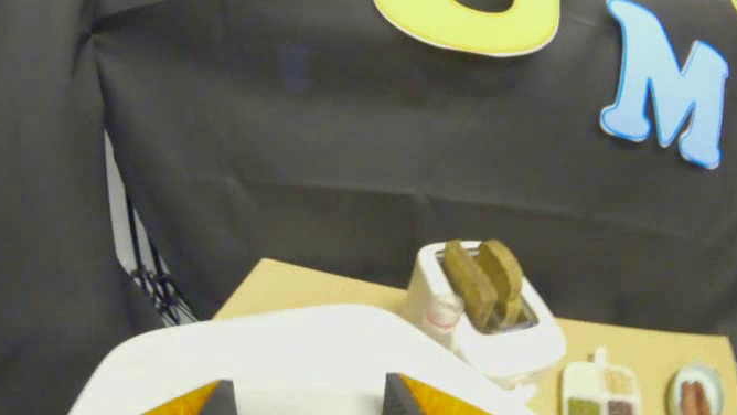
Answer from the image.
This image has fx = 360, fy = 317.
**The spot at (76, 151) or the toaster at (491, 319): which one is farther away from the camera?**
The spot at (76, 151).

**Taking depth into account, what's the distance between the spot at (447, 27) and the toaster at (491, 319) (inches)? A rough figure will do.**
18 inches.

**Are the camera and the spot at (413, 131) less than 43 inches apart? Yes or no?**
Yes.

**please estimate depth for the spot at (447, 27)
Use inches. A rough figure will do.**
18 inches.

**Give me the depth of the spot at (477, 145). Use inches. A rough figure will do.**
22 inches.

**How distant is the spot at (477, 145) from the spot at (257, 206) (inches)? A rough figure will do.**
17 inches.

